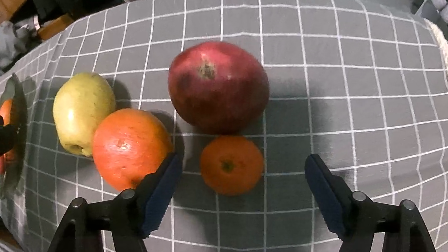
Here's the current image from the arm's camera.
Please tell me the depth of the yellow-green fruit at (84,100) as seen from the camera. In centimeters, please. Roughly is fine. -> Roughly 12 cm.
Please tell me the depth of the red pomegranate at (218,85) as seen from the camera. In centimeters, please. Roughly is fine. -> Roughly 11 cm.
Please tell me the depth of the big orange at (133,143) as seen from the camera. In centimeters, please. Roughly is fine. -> Roughly 11 cm.
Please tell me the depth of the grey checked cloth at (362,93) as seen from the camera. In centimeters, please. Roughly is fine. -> Roughly 16 cm.
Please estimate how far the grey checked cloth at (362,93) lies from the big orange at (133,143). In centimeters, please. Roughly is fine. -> Somewhere around 20 cm.
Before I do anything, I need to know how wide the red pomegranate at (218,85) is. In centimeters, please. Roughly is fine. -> 6 cm, roughly.
